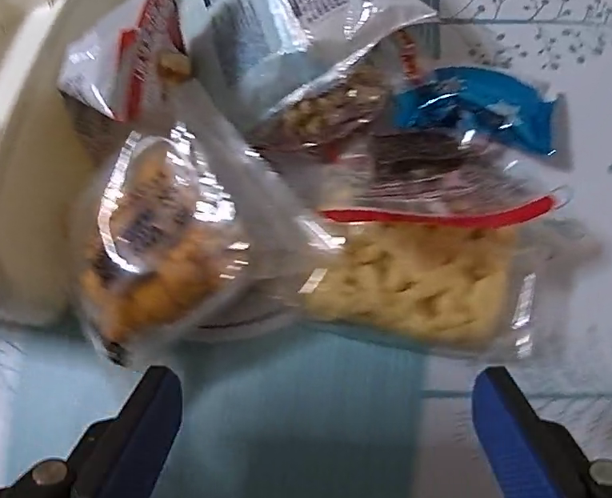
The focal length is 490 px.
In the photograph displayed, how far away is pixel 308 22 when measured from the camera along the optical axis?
208 millimetres

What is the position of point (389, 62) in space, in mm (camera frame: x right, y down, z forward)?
(37, -85, 209)

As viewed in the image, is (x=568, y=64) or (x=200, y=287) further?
(x=568, y=64)

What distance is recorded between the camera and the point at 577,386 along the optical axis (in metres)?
0.179

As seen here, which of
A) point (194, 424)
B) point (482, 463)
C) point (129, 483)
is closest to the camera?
point (129, 483)

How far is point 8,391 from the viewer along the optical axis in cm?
25.1

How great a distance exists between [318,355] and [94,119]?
0.163m

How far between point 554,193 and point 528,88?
52 millimetres

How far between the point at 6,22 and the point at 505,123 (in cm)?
47.8

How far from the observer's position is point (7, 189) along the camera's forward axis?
19.9cm

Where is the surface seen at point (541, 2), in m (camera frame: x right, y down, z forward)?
(0.144, -0.153, 0.250)

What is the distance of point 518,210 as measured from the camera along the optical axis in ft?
0.549

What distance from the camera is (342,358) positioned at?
0.690 feet

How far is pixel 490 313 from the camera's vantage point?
17.7cm

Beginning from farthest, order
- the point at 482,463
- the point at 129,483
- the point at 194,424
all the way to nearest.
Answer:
the point at 194,424 → the point at 482,463 → the point at 129,483

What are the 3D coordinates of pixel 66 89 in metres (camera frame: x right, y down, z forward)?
(-0.117, -0.077, 0.210)

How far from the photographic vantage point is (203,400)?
21.9 centimetres

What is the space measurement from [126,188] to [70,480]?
5.81 inches

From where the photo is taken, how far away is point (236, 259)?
0.189 meters

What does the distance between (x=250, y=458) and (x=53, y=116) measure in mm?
197

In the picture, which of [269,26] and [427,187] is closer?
[427,187]

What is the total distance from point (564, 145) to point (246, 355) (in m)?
0.186

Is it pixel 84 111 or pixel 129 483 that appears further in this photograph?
pixel 84 111
